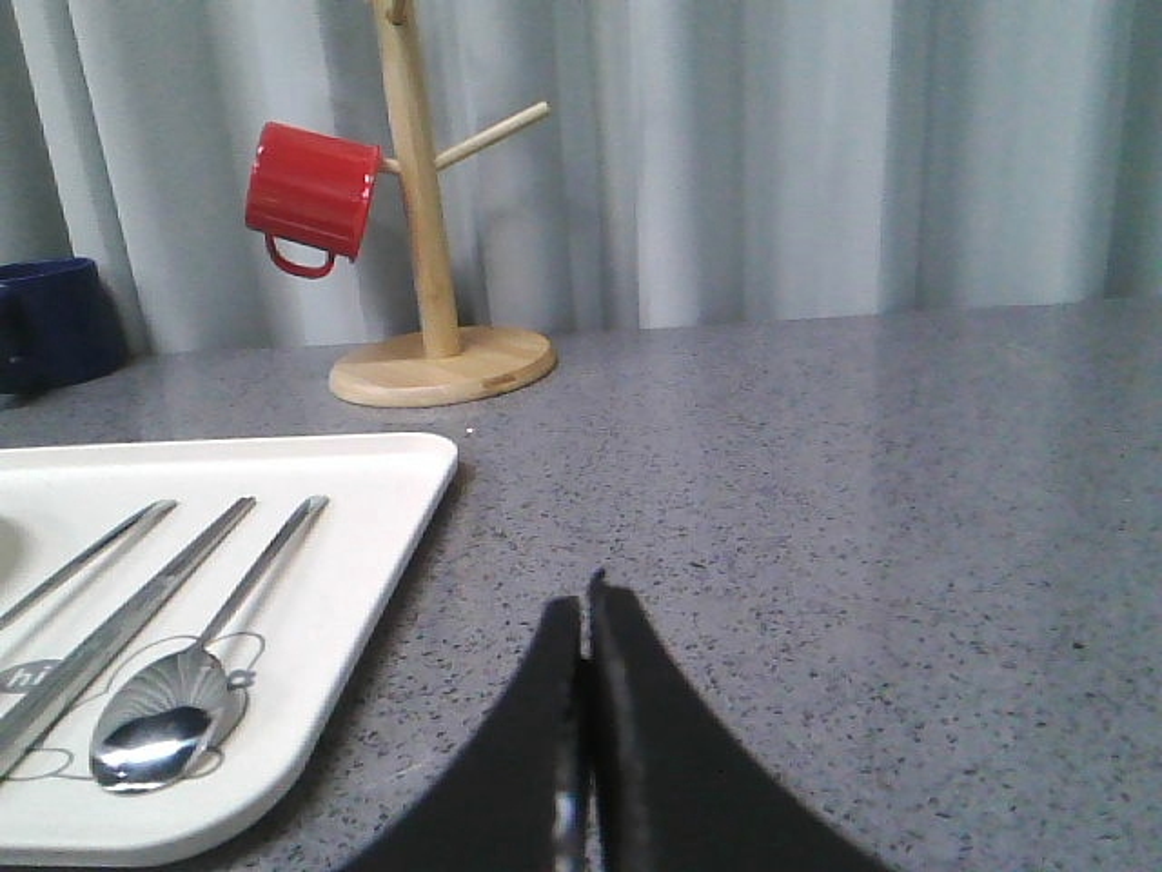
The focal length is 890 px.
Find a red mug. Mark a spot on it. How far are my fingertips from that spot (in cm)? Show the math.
Where the fingertips would meet: at (598, 660), depth ≈ 11.7 cm
Red mug: at (313, 180), depth ≈ 51.2 cm
Forward = object depth - fingertip depth = 51.2 - 11.7 = 39.5 cm
Right of the fingertips ≈ -15.2 cm
Down from the fingertips ≈ -16.5 cm
Distance = √(forward² + right² + down²) = √(39.5² + (-15.2)² + (-16.5)²) = 45.4 cm
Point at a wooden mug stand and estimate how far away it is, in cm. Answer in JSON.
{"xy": [445, 364], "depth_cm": 57.8}
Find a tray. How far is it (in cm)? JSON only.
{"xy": [300, 631], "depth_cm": 31.8}
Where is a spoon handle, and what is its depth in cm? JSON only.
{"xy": [313, 504], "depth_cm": 41.3}
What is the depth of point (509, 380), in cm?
55.3
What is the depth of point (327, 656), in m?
0.301
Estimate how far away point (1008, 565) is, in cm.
32.4
